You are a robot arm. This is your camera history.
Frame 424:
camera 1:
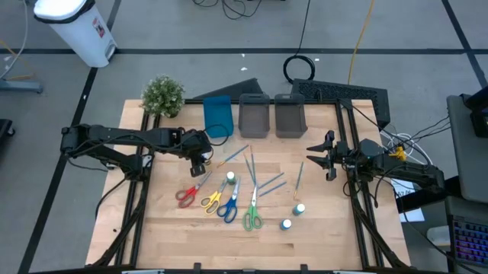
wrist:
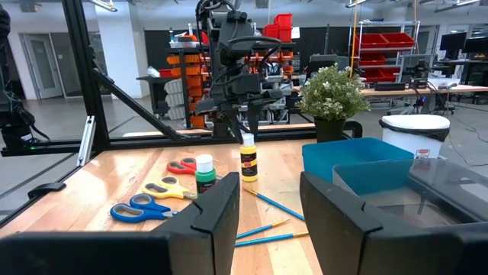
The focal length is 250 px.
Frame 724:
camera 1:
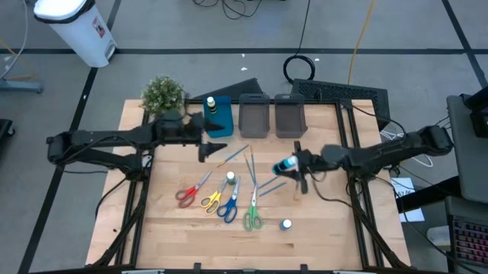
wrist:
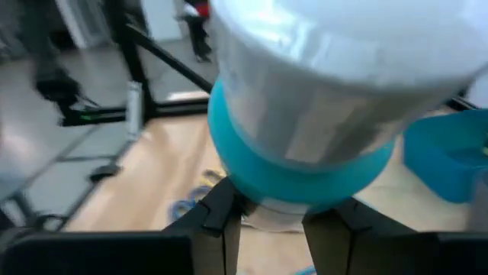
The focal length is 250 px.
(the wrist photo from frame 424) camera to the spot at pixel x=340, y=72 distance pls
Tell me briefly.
Estimated at 26.0 inches.

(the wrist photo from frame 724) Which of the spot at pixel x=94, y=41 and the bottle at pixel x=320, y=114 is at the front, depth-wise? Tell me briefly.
The bottle at pixel x=320, y=114 is in front.

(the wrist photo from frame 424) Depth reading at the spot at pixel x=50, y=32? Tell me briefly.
The spot at pixel x=50, y=32 sits about 176.1 inches away.

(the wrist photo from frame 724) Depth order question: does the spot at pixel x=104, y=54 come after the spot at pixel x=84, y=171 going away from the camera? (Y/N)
Y.

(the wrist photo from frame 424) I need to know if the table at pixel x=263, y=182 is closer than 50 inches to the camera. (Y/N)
Y.

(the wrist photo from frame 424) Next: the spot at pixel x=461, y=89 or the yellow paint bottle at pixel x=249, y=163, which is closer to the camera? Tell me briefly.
the yellow paint bottle at pixel x=249, y=163

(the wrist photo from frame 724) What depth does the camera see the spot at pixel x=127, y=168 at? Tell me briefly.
I'd say 19.4 inches.

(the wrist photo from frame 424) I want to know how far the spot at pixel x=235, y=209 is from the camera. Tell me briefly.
About 3.5 inches from the camera.

